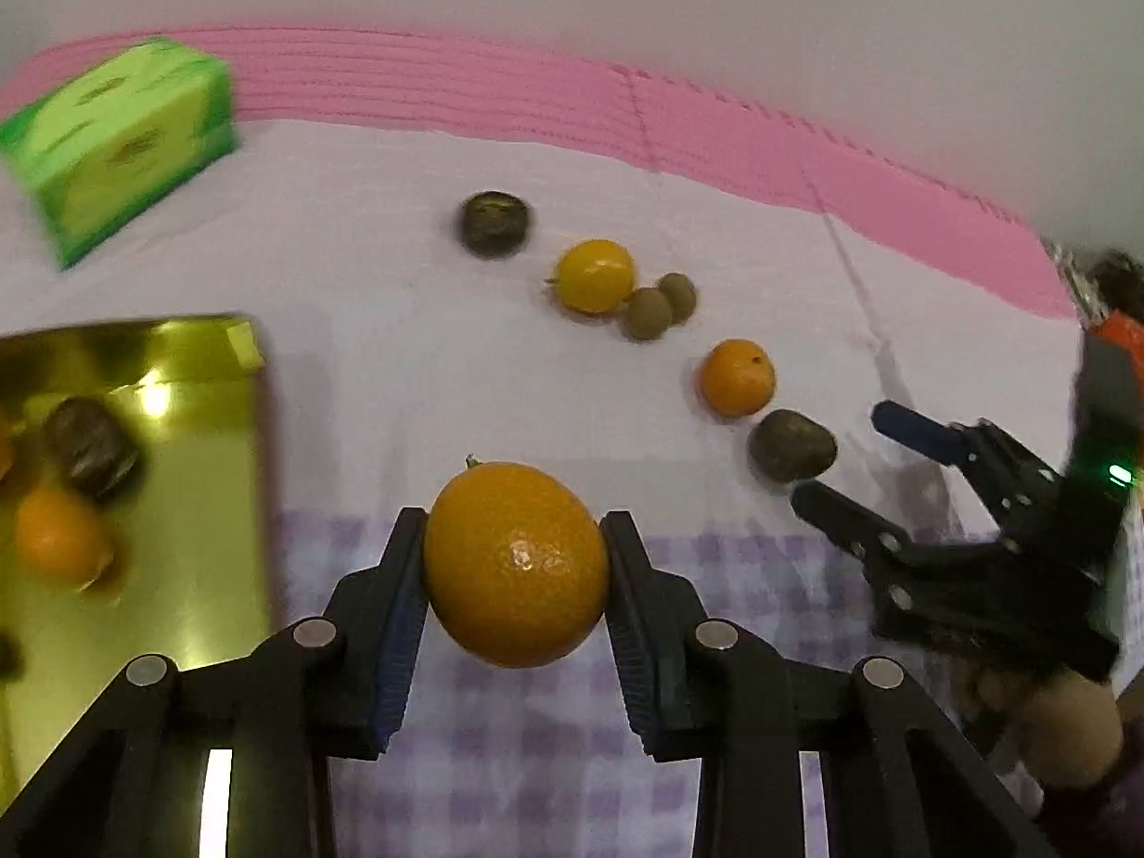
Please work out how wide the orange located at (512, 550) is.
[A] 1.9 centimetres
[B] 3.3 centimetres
B
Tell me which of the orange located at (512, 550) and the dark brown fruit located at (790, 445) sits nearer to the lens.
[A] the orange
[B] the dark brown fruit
A
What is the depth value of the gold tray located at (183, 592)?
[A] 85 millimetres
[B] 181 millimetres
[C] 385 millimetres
B
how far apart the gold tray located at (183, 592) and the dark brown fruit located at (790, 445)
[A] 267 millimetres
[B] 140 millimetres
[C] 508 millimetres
A
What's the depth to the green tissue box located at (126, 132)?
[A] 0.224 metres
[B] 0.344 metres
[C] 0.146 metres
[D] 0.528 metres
A
